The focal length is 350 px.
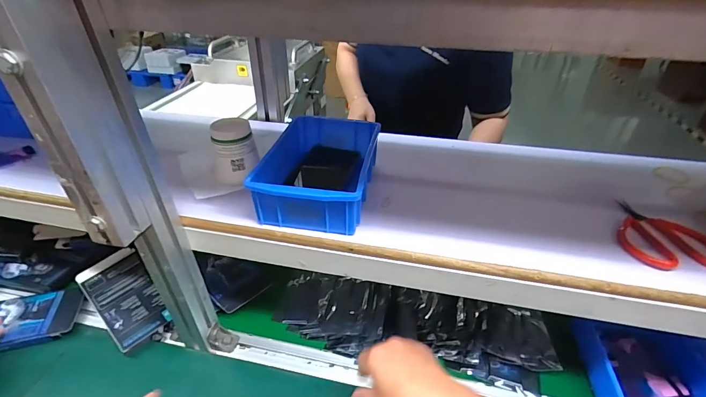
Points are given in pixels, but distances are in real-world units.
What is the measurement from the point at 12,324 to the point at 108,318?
0.502 feet

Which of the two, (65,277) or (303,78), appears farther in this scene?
(303,78)

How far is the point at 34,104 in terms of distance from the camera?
277mm

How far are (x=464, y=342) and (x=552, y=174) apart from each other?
29.4cm

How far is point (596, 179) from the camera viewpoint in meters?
0.539

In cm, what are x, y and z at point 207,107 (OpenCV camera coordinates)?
(-57.1, -35.8, 139.0)

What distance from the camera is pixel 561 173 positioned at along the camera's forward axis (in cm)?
55.8

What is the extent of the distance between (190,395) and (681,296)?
0.621 m

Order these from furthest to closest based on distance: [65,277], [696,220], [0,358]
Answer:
[65,277]
[0,358]
[696,220]

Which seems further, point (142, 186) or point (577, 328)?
point (577, 328)

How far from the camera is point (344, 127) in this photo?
528 mm

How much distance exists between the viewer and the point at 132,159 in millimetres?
356

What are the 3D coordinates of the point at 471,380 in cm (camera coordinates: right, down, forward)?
(17.0, 26.0, 50.5)

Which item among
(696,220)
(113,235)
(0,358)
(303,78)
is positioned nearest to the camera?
(113,235)

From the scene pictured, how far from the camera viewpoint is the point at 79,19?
0.938 ft

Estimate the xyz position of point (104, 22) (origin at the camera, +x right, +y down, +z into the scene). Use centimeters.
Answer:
(-21.5, -15.3, 30.7)

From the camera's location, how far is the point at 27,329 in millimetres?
550

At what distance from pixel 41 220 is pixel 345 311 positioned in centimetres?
58.5

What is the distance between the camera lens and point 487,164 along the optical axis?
59.2cm

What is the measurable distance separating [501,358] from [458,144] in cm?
34.0

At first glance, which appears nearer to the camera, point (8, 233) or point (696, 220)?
point (696, 220)

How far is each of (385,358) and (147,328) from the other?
0.403 meters

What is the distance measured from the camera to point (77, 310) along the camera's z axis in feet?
1.896
